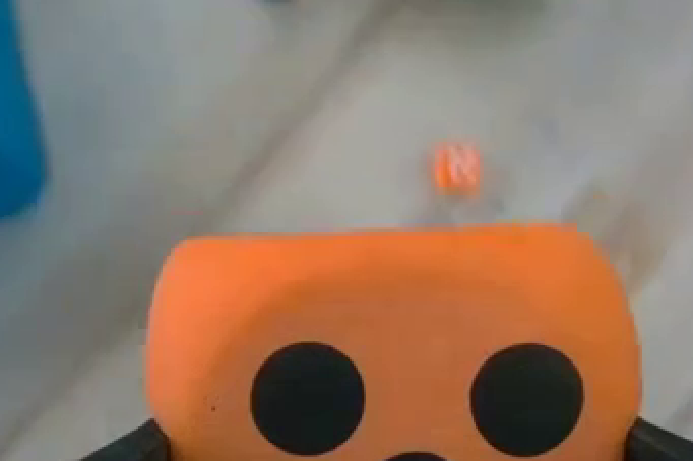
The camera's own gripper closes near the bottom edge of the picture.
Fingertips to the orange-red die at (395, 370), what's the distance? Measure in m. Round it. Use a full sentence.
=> The gap between the jaw tips and the orange-red die at (395, 370) is about 0.02 m.
